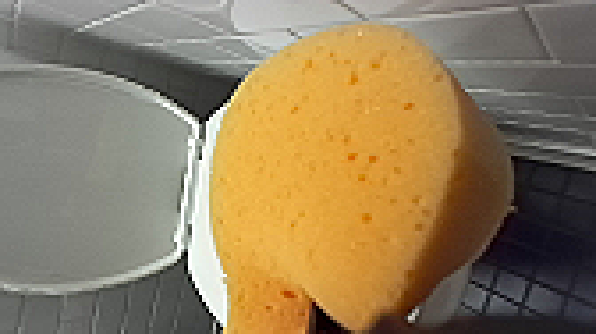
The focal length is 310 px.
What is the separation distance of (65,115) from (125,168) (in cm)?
12.1

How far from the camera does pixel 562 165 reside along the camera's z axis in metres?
0.55

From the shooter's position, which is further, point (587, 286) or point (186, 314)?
point (186, 314)

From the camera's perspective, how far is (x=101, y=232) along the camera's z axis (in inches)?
21.04

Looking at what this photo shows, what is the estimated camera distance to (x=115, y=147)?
533mm

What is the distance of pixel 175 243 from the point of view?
1.972 feet

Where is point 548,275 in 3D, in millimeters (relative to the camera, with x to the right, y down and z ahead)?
(452, 185, 538)

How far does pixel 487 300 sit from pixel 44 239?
31.33 inches

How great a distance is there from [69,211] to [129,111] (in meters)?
0.19

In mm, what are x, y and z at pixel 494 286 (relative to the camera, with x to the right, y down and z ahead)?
(393, 223, 590)

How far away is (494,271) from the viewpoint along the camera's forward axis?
1.954ft

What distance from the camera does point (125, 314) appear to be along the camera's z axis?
2.920ft

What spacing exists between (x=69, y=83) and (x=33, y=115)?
69mm

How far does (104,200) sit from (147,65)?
41.1cm

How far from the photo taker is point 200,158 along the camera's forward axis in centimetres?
59.5

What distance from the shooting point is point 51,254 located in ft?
1.64

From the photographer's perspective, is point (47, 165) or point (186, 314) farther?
point (186, 314)

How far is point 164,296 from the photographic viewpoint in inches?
37.88

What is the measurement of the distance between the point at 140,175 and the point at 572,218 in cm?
75.7

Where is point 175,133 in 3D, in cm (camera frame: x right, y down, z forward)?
(-21.4, -6.9, 58.3)

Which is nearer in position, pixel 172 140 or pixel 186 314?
pixel 172 140
